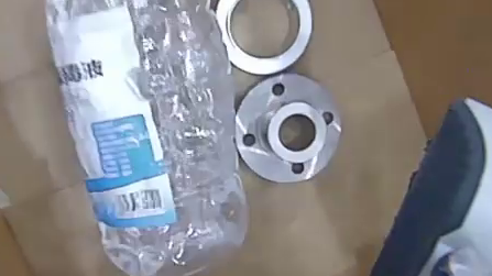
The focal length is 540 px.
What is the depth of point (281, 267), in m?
0.29
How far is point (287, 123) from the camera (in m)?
0.28
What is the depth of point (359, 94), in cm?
28.7
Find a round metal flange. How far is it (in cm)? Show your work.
Pixel: (280, 103)
Opposite edges: (288, 74), (288, 181)
Apparent span = 181 − 74 = 107 px
Actual span ≈ 5.6 cm
Distance = focal length × actual span ÷ apparent span = 540 × 5.6 ÷ 107 = 28.3 cm
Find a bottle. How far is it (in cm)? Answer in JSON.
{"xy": [133, 31], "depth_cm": 20.7}
